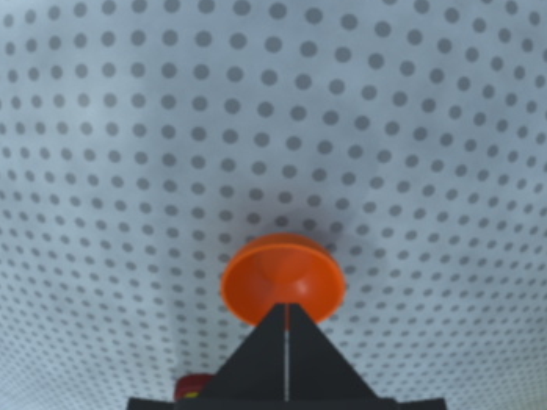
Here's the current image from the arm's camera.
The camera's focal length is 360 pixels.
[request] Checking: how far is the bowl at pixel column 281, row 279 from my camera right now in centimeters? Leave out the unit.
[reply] 27.3
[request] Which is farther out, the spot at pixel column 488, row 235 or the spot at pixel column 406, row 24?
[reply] spot at pixel column 488, row 235
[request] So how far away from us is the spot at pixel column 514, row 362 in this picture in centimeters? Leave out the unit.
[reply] 36.1
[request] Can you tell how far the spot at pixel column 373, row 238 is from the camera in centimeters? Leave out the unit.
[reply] 25.5
